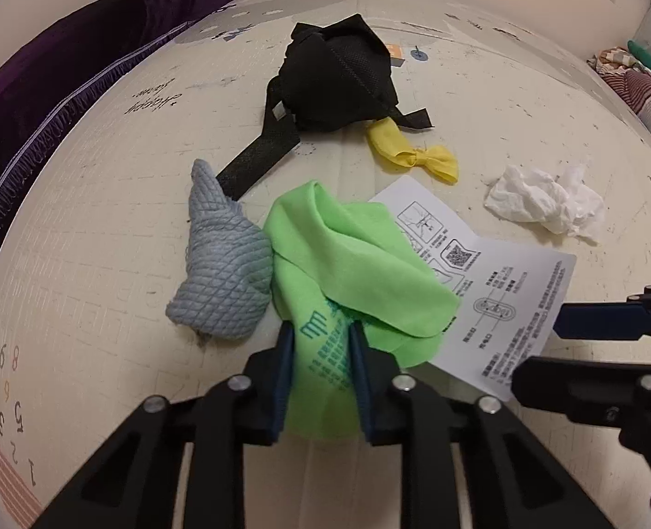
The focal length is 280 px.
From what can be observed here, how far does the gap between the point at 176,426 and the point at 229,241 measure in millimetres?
72

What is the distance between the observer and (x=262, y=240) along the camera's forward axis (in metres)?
0.119

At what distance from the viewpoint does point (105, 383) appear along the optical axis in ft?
0.366

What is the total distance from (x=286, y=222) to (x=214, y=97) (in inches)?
7.41

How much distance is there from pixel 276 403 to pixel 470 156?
0.683ft

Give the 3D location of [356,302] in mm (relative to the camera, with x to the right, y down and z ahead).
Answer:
(12, 15, 109)

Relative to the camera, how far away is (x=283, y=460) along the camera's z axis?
102 millimetres

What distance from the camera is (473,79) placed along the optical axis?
240mm

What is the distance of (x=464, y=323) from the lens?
0.113 meters

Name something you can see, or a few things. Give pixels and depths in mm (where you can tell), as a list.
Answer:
- dark purple blanket [44,76]
- yellow bow-shaped scrap [413,154]: 173 mm
- white printed sheet [510,283]
- black strapped bag [339,80]: 142 mm
- cream play mat [90,246]: 151 mm
- green cloth [358,274]: 109 mm

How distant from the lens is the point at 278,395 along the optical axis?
0.252 feet

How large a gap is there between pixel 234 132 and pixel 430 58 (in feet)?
0.813

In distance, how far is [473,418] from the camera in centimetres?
6.4

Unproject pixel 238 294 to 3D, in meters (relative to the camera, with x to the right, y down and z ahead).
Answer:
(-0.033, 0.011, 0.103)

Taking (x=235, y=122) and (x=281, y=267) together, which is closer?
(x=281, y=267)

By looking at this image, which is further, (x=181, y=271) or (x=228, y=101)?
(x=228, y=101)

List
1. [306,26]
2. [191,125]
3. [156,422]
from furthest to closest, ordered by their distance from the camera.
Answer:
1. [191,125]
2. [306,26]
3. [156,422]

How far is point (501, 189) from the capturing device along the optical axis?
0.532 ft
